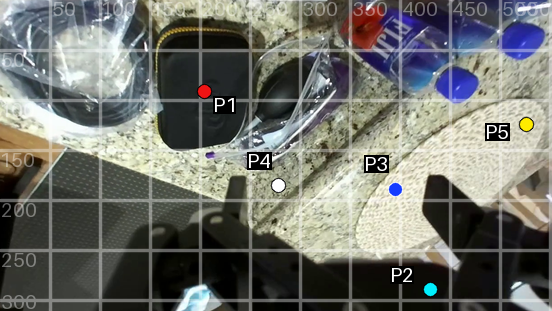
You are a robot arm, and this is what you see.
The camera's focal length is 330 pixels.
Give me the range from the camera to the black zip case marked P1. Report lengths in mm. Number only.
346
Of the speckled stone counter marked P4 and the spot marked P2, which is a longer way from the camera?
speckled stone counter marked P4
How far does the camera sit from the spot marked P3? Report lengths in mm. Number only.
506
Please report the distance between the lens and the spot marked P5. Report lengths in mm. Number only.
522
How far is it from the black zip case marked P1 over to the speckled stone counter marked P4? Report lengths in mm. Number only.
218
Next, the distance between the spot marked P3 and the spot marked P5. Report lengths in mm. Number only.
236
